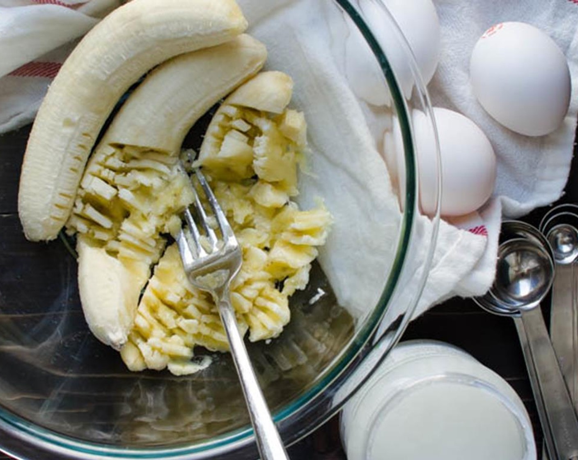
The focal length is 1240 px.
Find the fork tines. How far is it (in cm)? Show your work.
Location: (205, 226)
Edges: (198, 168), (205, 256)
Apparent size = sqrt((205 - 198)**2 + (256 - 168)**2) = 88 px
Actual size ~ 4.3 cm
Distance = focal length * actual size / apparent size = 1240 * 4.3 / 88 = 60.6 cm
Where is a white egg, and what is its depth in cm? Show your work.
Location: (521, 79)
Edges: (491, 26), (551, 132)
Apparent size = sqrt((551 - 491)**2 + (132 - 26)**2) = 122 px
Actual size ~ 6.0 cm
Distance = focal length * actual size / apparent size = 1240 * 6.0 / 122 = 61.0 cm
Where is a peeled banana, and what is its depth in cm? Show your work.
Location: (145, 180)
Edges: (85, 316), (242, 34)
Apparent size = sqrt((242 - 85)**2 + (316 - 34)**2) = 323 px
Actual size ~ 15.5 cm
Distance = focal length * actual size / apparent size = 1240 * 15.5 / 323 = 59.5 cm
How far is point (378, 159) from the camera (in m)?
0.592
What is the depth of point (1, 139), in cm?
61.6
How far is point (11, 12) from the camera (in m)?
0.596
